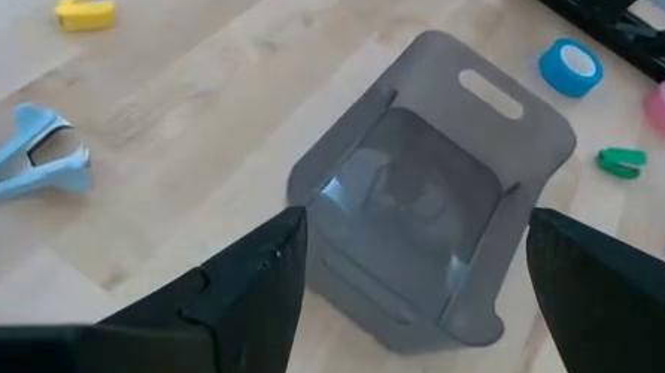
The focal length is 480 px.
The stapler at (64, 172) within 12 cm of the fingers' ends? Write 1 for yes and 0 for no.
0
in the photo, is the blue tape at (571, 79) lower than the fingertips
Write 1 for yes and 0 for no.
0.
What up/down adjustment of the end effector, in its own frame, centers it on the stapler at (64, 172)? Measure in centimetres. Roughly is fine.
The up/down offset of the stapler at (64, 172) from the tool axis, in the gripper frame, is 6 cm down.
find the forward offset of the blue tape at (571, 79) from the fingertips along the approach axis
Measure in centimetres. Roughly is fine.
39 cm or so.
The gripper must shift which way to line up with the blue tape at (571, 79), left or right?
My answer: right.
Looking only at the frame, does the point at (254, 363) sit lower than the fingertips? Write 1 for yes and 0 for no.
1.
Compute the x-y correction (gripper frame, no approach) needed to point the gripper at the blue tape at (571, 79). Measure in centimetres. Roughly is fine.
The gripper should go 20 cm to the right and 6 cm down.
